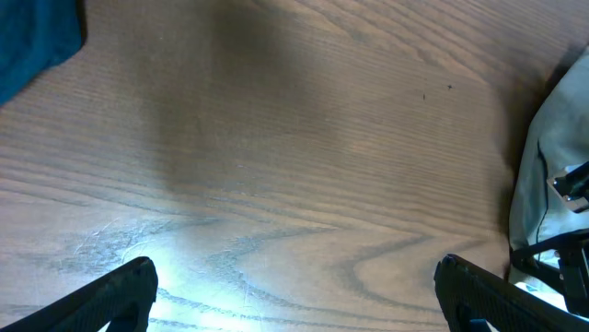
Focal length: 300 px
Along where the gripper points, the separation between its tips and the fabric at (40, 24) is 13 centimeters.
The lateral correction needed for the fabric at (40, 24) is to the left.
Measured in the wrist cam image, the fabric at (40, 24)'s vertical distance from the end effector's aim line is 7 centimeters up.
